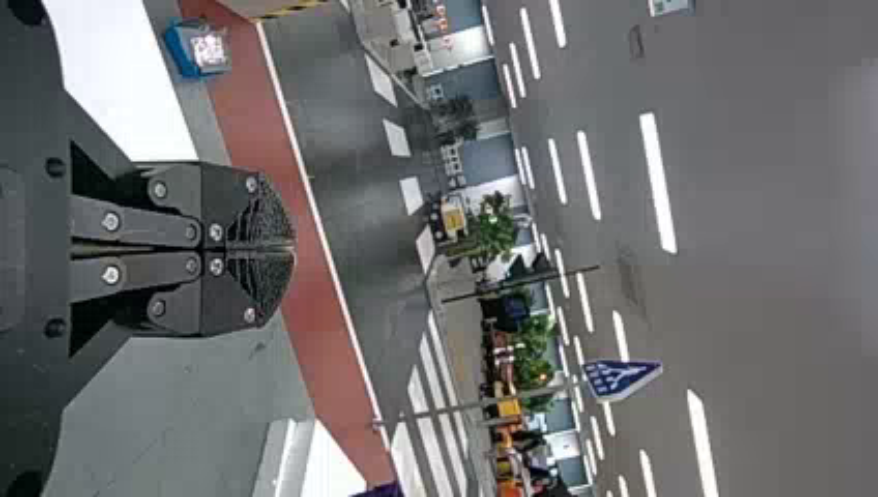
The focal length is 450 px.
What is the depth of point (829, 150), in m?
2.04
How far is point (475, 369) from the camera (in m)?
9.94
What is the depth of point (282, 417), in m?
2.08
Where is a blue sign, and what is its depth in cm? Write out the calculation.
Position in the image: (618, 377)
Edge pixels: (589, 381), (649, 381)
Apparent size = 649 - 589 = 60 px
Physical size ≈ 37.2 cm
Depth = focal length * physical size / apparent size = 450 * 37.2 / 60 = 279.0 cm
